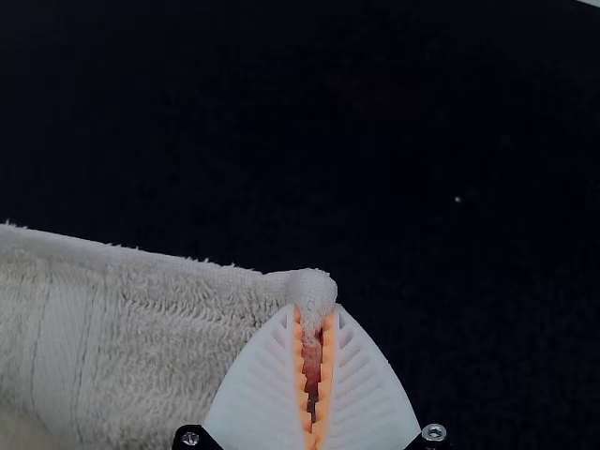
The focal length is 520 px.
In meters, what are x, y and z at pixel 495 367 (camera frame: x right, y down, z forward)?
(0.091, 0.065, 0.229)

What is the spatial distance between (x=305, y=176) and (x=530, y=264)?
142mm

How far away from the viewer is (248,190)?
30.2cm

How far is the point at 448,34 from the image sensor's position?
41.3 centimetres

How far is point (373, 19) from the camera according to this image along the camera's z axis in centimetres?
42.8

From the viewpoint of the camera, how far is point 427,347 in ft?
0.78

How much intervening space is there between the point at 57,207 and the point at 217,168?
0.11 metres

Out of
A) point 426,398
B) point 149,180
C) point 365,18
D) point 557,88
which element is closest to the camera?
point 426,398

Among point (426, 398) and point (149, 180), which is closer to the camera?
point (426, 398)

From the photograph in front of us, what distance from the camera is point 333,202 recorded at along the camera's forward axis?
29.5 cm

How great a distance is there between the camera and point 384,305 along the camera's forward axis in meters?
0.25

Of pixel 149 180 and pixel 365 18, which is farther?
pixel 365 18

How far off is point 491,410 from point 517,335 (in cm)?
4.4

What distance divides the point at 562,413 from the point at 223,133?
268 millimetres

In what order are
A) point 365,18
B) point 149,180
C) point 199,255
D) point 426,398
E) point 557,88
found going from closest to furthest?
point 426,398 → point 199,255 → point 149,180 → point 557,88 → point 365,18

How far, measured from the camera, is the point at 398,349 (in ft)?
0.78

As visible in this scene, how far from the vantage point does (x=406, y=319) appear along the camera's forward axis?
248mm

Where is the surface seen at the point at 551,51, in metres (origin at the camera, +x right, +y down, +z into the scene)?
(0.230, -0.172, 0.405)

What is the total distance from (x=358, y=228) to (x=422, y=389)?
0.322 feet

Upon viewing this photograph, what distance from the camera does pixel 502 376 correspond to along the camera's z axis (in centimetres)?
22.6

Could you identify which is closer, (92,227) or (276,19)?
(92,227)

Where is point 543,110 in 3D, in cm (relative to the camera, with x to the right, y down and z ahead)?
(18.1, -9.6, 34.8)

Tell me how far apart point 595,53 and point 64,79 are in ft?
1.67
